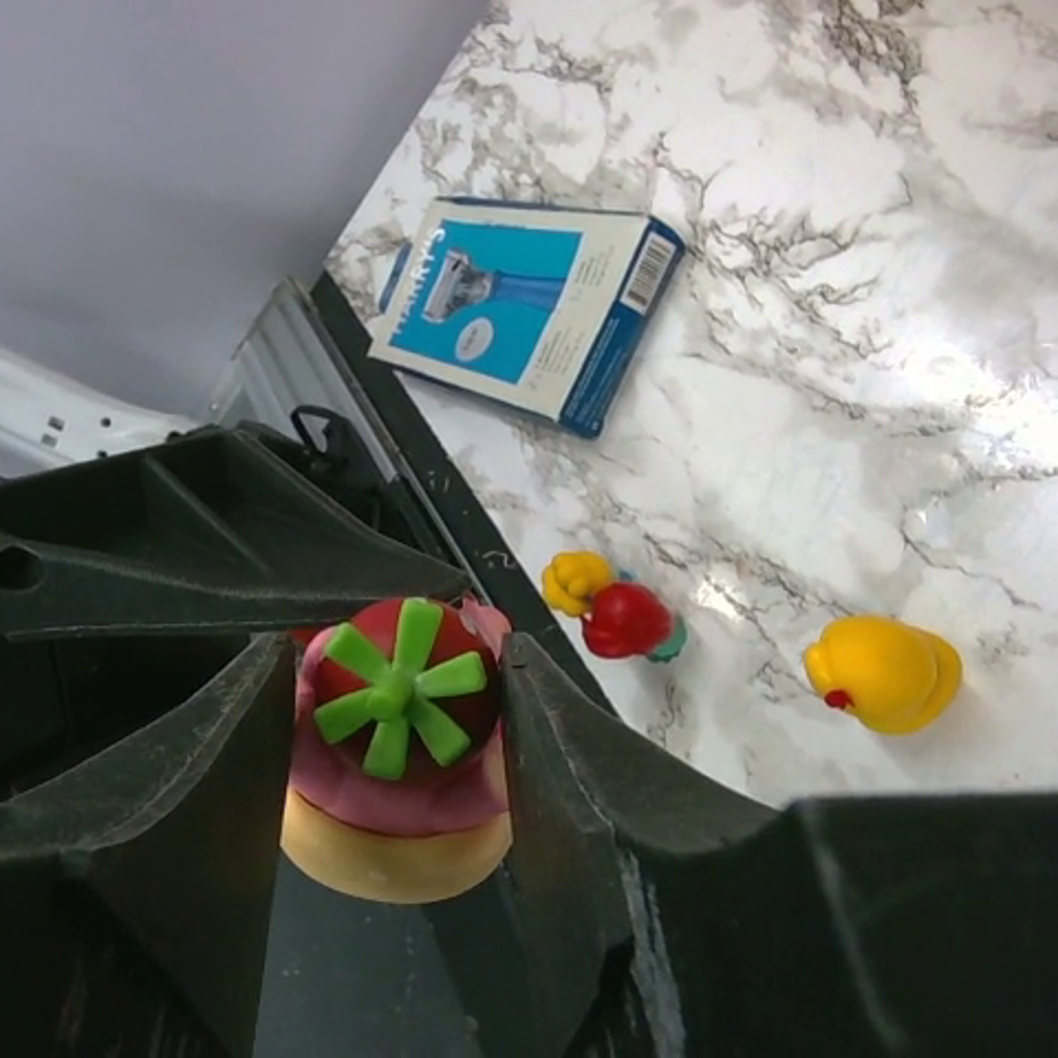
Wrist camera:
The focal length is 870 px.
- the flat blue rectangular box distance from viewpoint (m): 0.49
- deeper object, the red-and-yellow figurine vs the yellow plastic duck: red-and-yellow figurine
